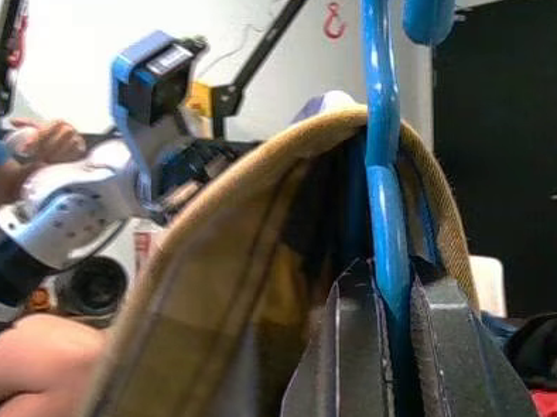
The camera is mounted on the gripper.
The camera sees the surface at 207,284 at a depth of 139 millimetres.
Relative to the camera, the surface at 348,397 sits at a depth of 68 millimetres.
The distance between the lens and the surface at 523,410 is 67 millimetres.
Relative to the camera, the surface at 416,147 sits at a depth of 117 millimetres.
The depth of the surface at 132,92 is 364 millimetres.
Along the camera's viewing axis, the surface at 470,327 is 75 millimetres out.
A straight line from the surface at 416,147 to the surface at 523,410 would be 63 millimetres long.
The surface at 338,274 sits 128 millimetres from the camera.
